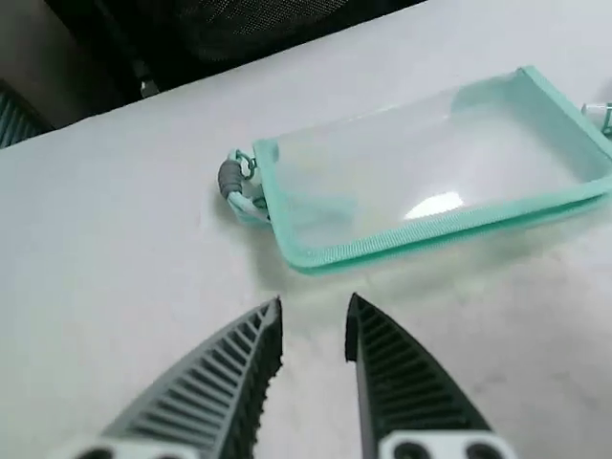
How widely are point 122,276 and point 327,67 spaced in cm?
26.5

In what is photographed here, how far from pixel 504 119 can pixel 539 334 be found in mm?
170

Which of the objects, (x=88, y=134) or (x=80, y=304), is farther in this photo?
(x=88, y=134)

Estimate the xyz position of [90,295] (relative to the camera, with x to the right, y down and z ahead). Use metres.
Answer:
(-0.155, 0.048, 0.313)

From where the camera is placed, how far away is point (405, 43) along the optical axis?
15.99 inches

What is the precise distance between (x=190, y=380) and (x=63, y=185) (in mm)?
392

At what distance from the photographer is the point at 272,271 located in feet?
0.938

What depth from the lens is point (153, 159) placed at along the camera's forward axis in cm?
40.2

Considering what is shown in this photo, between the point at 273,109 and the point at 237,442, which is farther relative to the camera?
the point at 273,109

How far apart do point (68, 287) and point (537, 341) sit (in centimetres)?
31.3

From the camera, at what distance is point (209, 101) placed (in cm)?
43.9

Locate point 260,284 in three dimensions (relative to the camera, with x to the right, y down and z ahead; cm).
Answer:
(-2.9, 3.6, 28.0)

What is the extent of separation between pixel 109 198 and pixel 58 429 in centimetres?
19.5

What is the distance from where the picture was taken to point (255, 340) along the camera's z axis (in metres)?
0.110

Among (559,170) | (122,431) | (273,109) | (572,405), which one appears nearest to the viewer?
(122,431)

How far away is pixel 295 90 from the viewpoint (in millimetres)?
406

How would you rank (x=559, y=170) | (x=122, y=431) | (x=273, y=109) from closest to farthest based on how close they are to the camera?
1. (x=122, y=431)
2. (x=559, y=170)
3. (x=273, y=109)

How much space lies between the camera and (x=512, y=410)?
0.202m

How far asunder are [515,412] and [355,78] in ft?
0.971

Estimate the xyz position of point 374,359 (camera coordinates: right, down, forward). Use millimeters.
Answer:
(17, 31, 104)

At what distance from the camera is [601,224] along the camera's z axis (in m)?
0.241

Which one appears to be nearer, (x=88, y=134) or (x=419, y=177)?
(x=419, y=177)

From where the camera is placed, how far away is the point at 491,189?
28.3 cm
